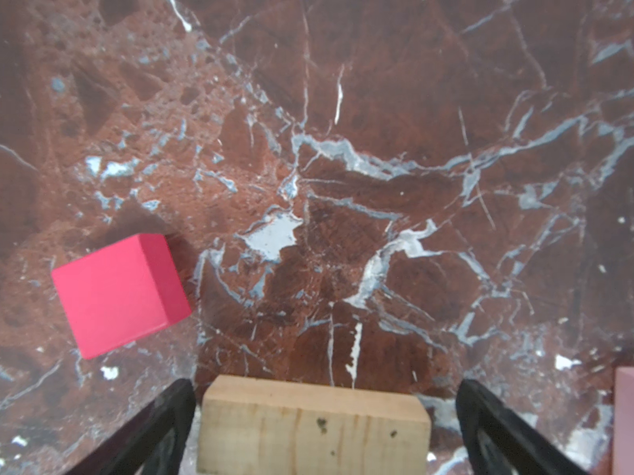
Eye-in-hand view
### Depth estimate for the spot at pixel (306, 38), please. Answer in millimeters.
100 mm

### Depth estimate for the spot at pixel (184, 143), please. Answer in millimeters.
101 mm

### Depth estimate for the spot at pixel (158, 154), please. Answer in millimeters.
101 mm

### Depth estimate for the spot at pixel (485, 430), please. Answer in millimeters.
76 mm

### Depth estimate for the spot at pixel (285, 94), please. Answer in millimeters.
100 mm

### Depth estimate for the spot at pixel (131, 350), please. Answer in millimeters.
102 mm

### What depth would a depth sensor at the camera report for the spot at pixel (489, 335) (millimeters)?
100 mm

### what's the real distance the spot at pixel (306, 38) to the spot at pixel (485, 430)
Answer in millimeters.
135 mm

